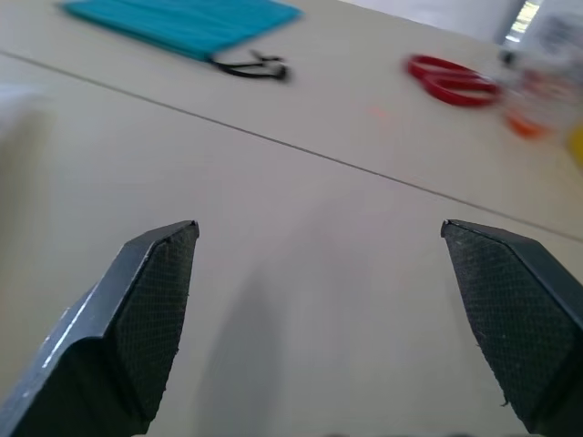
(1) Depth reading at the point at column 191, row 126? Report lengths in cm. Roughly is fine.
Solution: 21 cm
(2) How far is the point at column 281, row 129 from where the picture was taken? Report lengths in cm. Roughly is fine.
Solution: 23 cm
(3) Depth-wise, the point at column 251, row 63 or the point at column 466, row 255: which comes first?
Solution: the point at column 466, row 255
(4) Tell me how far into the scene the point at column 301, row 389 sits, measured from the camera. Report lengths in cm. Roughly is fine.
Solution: 11 cm
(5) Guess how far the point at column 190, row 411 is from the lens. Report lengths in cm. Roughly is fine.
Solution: 10 cm
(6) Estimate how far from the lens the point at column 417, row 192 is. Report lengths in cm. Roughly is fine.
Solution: 21 cm
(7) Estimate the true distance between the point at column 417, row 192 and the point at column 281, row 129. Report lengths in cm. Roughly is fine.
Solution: 9 cm
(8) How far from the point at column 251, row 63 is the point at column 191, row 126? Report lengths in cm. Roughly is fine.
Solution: 12 cm
